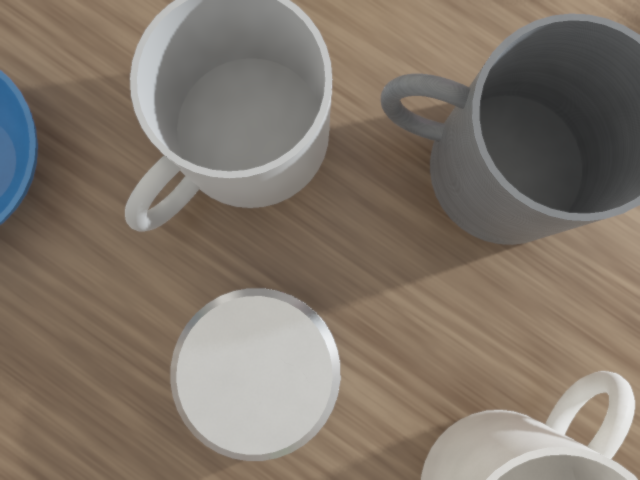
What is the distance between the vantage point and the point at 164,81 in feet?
1.021

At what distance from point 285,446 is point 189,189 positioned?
14.0 cm

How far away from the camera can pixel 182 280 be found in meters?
0.344

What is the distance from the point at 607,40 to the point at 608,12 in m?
0.113

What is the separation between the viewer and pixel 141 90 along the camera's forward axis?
278mm

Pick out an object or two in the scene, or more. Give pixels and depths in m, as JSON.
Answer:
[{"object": "mug", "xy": [229, 104], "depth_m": 0.350}]

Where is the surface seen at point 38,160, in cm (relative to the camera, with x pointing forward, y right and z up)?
(35.1, -16.0, 4.5)

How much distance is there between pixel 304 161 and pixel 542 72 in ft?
0.432

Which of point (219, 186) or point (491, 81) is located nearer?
point (219, 186)

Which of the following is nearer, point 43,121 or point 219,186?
point 219,186

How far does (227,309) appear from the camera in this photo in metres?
0.307

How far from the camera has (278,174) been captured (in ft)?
0.928

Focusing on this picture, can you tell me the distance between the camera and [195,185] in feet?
1.067

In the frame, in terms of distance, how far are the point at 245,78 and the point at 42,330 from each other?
181mm

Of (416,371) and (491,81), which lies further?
(416,371)

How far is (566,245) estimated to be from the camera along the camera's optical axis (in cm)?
34.6

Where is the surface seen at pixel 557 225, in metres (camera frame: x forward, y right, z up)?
(0.266, 0.102, 0.006)

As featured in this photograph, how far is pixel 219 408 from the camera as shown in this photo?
0.991 ft
